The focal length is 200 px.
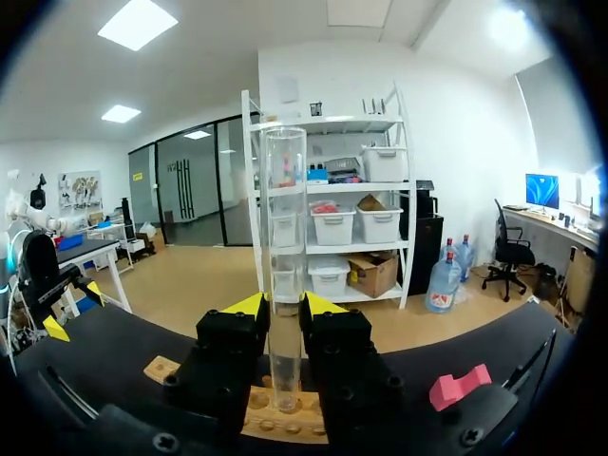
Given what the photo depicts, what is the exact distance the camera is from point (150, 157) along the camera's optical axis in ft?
11.774

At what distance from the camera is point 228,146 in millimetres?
3206

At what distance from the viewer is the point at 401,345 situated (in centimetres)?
97.9

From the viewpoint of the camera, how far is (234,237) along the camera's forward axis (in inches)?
137.33

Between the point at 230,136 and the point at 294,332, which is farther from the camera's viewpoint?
the point at 230,136

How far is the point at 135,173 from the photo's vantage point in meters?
3.755

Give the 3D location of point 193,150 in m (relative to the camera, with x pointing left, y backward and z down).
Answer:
(1.860, -3.336, -1.350)

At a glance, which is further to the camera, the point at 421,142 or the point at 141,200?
the point at 141,200

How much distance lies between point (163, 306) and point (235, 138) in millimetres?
2795

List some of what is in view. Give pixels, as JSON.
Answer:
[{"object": "wooden rack", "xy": [255, 421]}, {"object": "clear test tube", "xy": [284, 257]}, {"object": "small pink block", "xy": [460, 388]}]

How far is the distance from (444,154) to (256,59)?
2.520 meters

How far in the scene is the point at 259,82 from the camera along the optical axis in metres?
1.629

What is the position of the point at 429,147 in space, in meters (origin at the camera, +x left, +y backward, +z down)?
(-1.313, -1.478, -0.699)

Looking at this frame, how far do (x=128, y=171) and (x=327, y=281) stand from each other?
5.373m

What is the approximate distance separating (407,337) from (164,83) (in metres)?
4.244

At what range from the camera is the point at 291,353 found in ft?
0.304

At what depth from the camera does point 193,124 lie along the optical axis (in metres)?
3.239

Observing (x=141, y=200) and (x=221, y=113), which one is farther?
(x=141, y=200)
